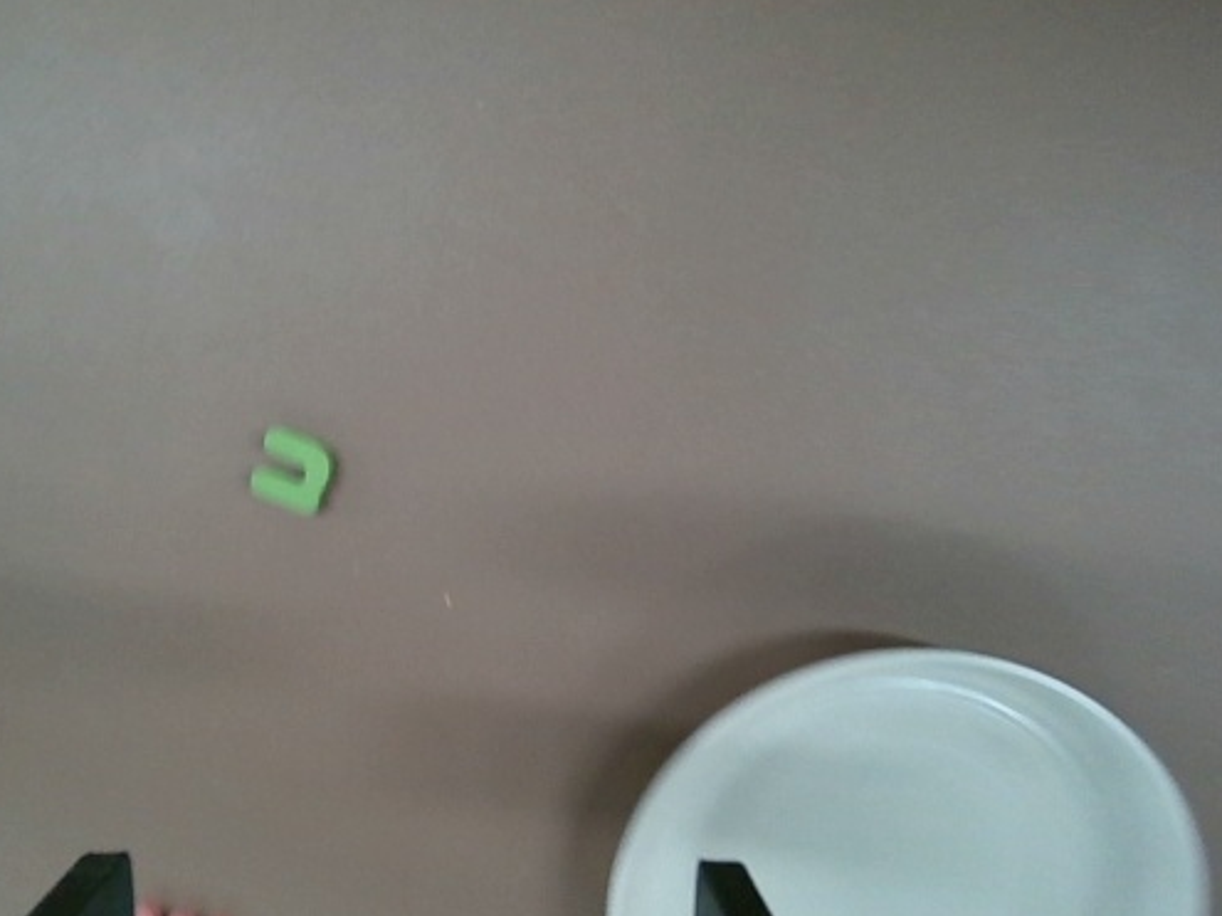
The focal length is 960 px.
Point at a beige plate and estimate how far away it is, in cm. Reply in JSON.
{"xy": [926, 853], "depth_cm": 33.8}
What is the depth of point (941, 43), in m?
0.295
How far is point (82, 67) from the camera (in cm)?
30.6
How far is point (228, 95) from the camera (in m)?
0.306
